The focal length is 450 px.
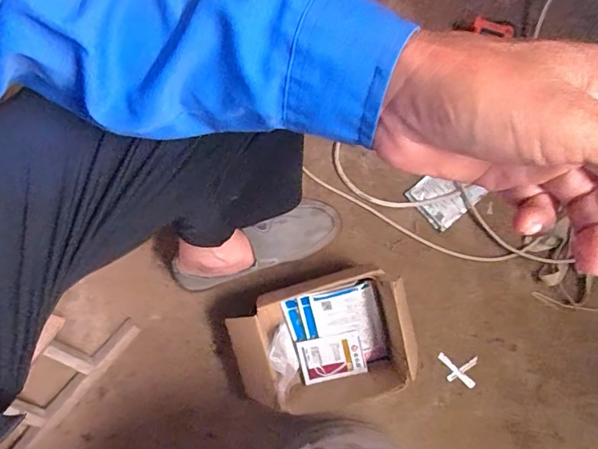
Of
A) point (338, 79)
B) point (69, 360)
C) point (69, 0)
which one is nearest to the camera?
point (338, 79)

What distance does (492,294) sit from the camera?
720mm

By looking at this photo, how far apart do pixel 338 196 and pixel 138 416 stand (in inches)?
18.93

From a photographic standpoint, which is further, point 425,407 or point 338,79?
point 425,407

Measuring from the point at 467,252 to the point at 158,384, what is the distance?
21.41 inches

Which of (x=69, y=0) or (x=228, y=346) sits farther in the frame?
(x=228, y=346)

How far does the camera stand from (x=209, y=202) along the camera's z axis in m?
0.429

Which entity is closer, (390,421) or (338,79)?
(338,79)

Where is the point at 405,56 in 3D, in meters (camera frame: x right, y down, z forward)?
(0.043, -0.067, 0.181)

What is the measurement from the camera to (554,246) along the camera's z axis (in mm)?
712

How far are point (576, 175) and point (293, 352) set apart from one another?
1.783ft

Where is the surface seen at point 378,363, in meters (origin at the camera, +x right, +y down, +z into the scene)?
(0.124, 0.215, 0.697)

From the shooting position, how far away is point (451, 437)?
2.249 ft

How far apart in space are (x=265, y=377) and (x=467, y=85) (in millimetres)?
522

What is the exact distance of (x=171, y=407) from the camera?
0.716 meters

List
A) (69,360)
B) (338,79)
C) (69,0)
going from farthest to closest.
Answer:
1. (69,360)
2. (69,0)
3. (338,79)

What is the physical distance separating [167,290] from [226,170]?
0.408 m

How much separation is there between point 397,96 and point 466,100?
1.15 inches

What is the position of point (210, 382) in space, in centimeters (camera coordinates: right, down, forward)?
(-14.2, 25.5, 72.3)

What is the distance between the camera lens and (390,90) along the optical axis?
0.621ft

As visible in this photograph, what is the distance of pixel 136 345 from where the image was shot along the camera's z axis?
2.426ft

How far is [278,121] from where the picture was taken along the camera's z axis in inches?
9.09

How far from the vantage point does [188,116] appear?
0.264 meters
